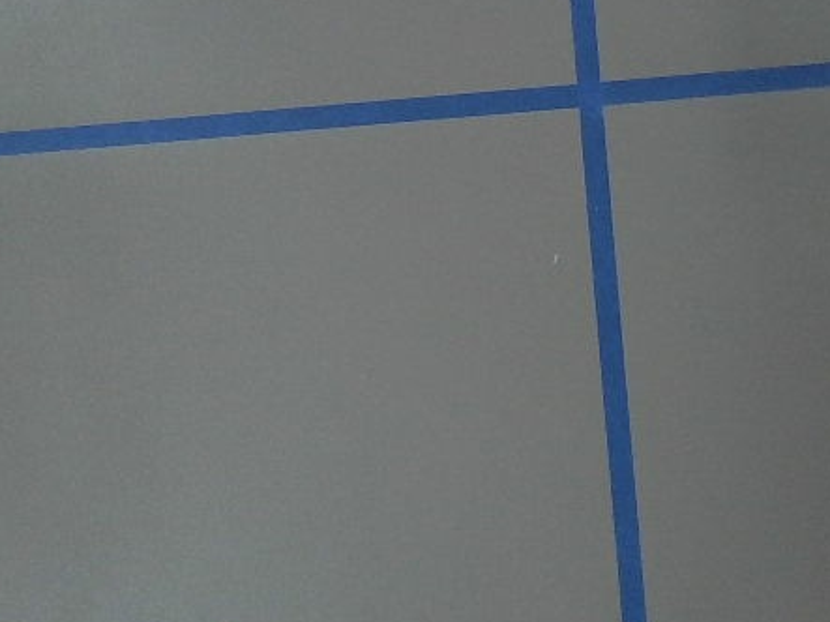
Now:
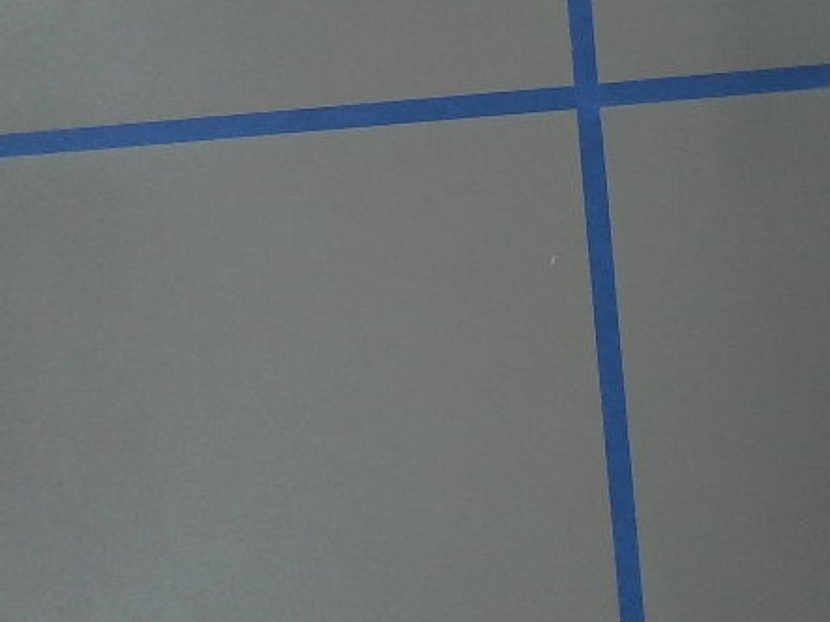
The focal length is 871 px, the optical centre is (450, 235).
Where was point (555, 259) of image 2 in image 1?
[557, 258]
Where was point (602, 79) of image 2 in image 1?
[604, 78]
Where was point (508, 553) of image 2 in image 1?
[510, 552]
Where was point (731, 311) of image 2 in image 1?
[733, 310]
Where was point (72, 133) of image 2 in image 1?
[73, 131]
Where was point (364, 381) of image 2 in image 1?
[366, 379]
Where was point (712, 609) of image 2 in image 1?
[715, 608]
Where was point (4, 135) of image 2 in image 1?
[5, 133]
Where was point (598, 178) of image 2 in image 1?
[600, 177]
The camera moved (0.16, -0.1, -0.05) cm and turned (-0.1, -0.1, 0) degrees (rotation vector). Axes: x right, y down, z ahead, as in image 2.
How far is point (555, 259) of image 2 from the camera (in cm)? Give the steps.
Match in image 1: (557, 258)
Lens distortion: small
Corrected for the turn = (557, 258) rotated by (0.1, 0.1, 0) degrees = (559, 256)
Disparity in x = 559 − 555 = 4 px, too small to triangulate
Depth by eye ≈ 36.0 cm
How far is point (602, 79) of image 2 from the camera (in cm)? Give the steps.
Match in image 1: (604, 78)
Lens distortion: small
Corrected for the turn = (604, 78) rotated by (0.1, 0.1, 0) degrees = (606, 76)
Disparity in x = 606 − 602 = 4 px, too small to triangulate
Depth by eye ≈ 36.0 cm
